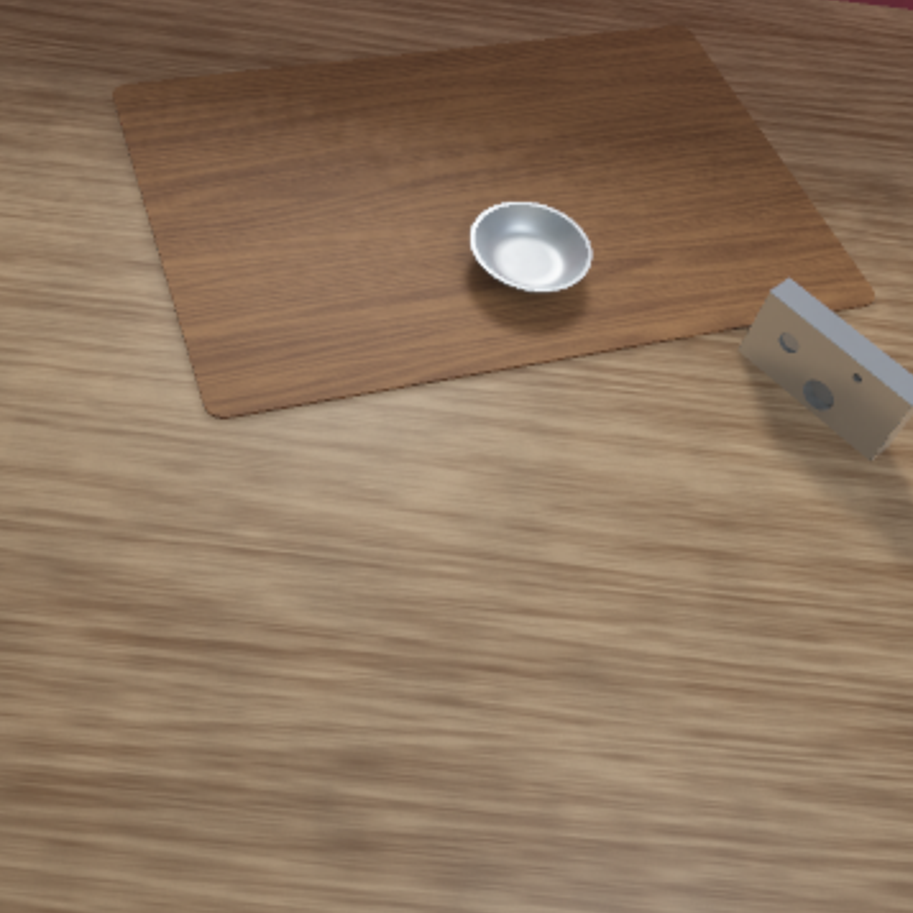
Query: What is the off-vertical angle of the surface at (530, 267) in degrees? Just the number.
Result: 90
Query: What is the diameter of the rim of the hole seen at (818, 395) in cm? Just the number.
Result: 2.6
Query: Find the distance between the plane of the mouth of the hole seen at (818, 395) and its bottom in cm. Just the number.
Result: 1.0
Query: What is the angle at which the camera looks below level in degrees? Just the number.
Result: 53
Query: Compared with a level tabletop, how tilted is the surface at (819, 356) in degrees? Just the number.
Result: 90
